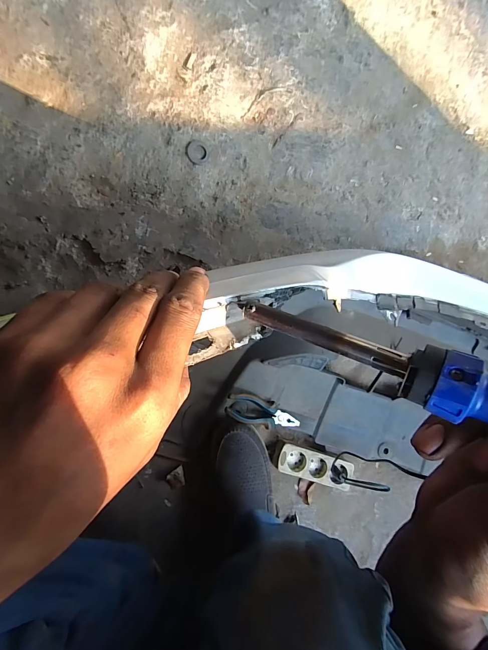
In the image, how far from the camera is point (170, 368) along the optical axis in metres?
0.127

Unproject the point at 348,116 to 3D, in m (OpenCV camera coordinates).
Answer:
(0.222, -0.440, 0.665)

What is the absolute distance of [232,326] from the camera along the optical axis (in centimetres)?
19.7

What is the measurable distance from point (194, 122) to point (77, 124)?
21.6 cm

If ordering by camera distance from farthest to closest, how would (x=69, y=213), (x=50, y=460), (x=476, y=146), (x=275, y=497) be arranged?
1. (x=476, y=146)
2. (x=275, y=497)
3. (x=69, y=213)
4. (x=50, y=460)

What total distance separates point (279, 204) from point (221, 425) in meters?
0.449

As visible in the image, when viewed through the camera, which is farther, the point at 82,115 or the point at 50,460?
the point at 82,115

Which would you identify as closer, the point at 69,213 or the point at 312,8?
the point at 69,213

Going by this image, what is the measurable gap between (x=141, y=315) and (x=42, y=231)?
0.552 m

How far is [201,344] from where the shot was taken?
0.610 ft

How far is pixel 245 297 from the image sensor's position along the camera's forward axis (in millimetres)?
190

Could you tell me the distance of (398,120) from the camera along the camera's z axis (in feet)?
2.239

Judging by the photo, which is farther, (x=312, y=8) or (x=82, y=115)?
(x=312, y=8)

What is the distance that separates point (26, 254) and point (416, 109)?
33.53 inches

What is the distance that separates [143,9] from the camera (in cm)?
60.5

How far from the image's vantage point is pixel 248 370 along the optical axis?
60.1cm

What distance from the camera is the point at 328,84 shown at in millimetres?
664

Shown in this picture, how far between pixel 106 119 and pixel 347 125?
0.482m

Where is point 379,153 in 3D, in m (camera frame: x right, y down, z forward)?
(0.289, -0.366, 0.671)

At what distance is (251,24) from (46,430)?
2.760 ft

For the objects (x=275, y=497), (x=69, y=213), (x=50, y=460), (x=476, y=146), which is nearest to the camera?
(x=50, y=460)

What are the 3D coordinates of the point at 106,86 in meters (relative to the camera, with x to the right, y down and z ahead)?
(-0.259, -0.451, 0.596)

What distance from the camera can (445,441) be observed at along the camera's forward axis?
14.5cm
